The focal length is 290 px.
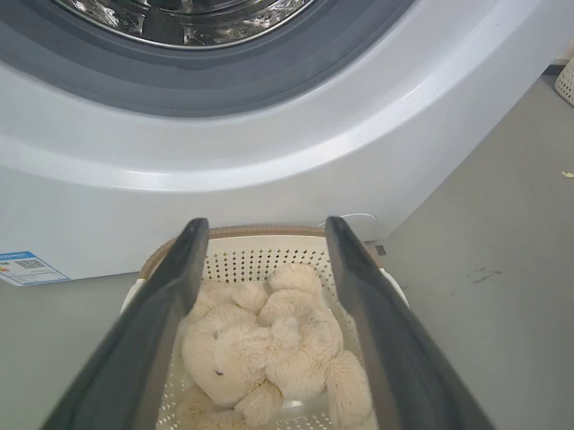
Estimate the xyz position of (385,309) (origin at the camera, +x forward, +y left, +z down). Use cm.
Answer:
(6.8, -2.2, 2.2)

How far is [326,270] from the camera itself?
1.513ft

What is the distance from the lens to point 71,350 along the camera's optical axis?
0.41 m

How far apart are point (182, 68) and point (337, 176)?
189 millimetres

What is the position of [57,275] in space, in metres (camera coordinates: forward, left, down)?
(0.402, 0.330, 0.087)

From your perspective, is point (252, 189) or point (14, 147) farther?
point (252, 189)

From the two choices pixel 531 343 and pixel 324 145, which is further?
pixel 531 343

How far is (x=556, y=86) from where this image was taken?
96.7 cm

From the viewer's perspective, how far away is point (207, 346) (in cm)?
34.2

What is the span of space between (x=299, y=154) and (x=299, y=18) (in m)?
0.12

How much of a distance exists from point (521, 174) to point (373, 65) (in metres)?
0.71

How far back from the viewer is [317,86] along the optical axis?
0.25 meters

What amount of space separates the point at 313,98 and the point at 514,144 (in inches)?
31.38

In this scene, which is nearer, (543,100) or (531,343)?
(531,343)

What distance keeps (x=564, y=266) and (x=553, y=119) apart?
53.4cm

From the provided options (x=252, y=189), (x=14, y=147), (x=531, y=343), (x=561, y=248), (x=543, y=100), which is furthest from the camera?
(x=543, y=100)

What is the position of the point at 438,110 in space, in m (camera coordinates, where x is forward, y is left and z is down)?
(0.270, -0.139, -0.097)

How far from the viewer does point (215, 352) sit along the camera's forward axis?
337 millimetres

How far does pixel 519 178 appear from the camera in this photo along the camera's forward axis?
0.72 metres

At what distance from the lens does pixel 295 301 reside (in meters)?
0.39

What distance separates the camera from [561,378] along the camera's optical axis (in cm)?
48.1

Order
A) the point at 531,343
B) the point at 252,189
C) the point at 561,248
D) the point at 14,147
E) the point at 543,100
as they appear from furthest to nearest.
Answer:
1. the point at 543,100
2. the point at 561,248
3. the point at 531,343
4. the point at 252,189
5. the point at 14,147

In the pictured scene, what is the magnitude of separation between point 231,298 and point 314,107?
281mm
